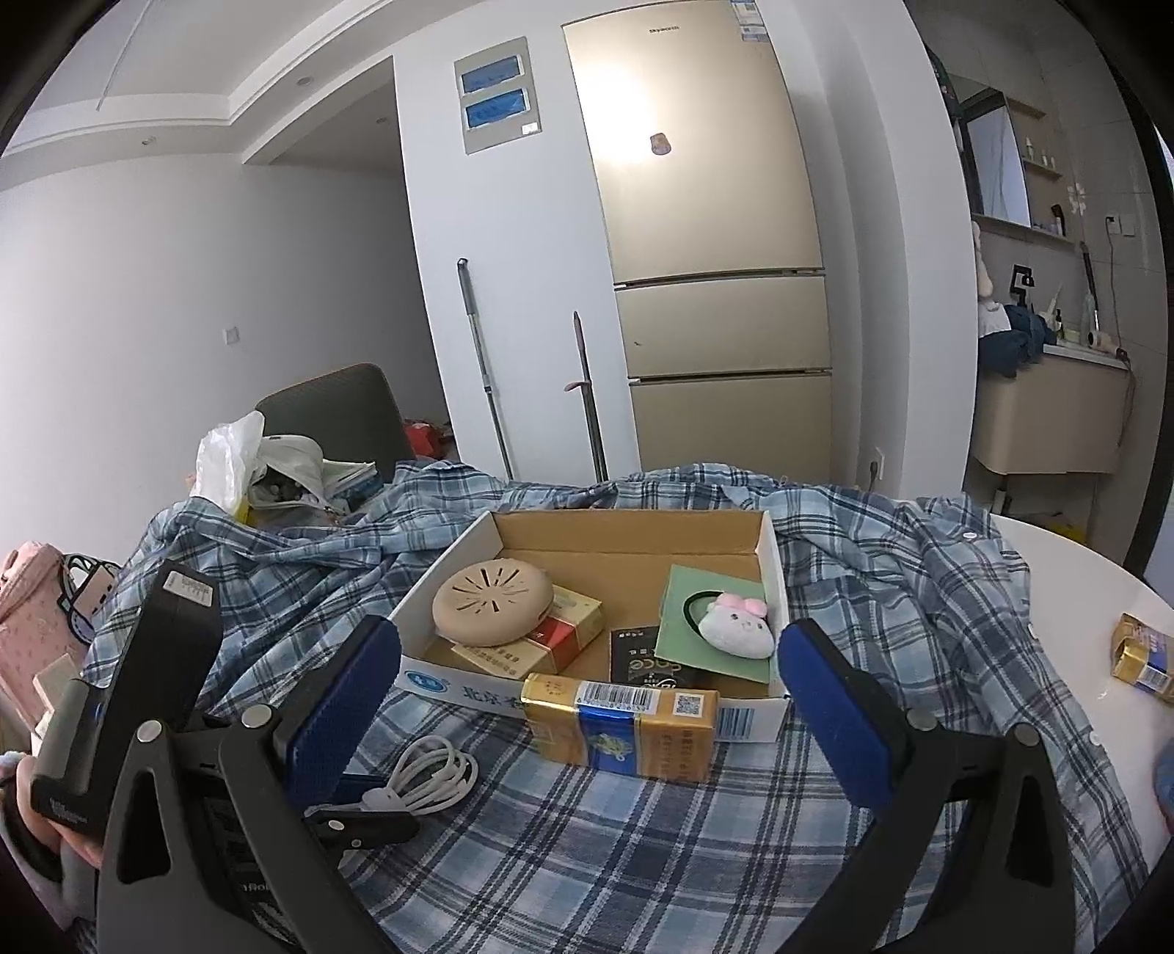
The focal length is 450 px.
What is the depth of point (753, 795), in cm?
16.8
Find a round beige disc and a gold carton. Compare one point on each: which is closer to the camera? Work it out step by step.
Round beige disc: at (495, 601), depth ≈ 27.9 cm
Gold carton: at (629, 730), depth ≈ 17.3 cm
Depths: 17.3 < 27.9
Closer: gold carton
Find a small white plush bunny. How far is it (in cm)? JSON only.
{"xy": [735, 627], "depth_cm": 22.6}
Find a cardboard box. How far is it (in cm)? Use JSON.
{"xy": [617, 558], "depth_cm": 37.3}
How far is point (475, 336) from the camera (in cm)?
171.9
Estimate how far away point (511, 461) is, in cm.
194.7
